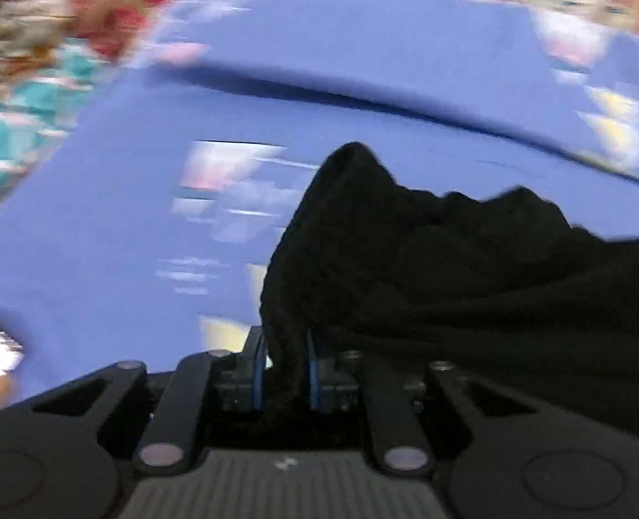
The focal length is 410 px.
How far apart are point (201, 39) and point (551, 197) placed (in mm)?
424

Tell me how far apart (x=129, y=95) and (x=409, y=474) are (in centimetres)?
53.3

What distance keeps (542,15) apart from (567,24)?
25mm

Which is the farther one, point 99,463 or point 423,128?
point 423,128

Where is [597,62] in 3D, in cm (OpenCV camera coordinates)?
(24.4, -16.3, 26.9)

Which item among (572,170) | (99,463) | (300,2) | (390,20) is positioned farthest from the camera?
(300,2)

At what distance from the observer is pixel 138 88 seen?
46.3 centimetres

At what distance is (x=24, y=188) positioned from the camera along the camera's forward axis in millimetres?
392

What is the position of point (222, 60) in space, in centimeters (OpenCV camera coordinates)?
(-10.2, -21.5, 40.5)

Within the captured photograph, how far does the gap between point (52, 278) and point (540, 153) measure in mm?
384

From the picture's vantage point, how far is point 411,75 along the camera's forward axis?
1.052 ft

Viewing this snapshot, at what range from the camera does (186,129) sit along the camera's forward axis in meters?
0.380

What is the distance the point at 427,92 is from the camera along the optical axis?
311mm

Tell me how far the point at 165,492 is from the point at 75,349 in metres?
0.228

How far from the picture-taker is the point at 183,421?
0.215 feet

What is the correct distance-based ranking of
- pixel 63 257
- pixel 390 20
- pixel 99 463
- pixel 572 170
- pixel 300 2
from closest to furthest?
pixel 99 463 < pixel 572 170 < pixel 63 257 < pixel 390 20 < pixel 300 2

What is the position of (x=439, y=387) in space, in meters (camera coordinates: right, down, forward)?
(0.025, 0.027, 0.082)

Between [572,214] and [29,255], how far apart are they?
0.428 m

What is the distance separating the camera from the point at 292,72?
14.39 inches

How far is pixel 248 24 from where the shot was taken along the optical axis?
422 millimetres

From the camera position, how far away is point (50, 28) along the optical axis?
45.7 cm

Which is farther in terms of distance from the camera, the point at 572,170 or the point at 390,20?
the point at 390,20

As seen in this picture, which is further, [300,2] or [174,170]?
[300,2]
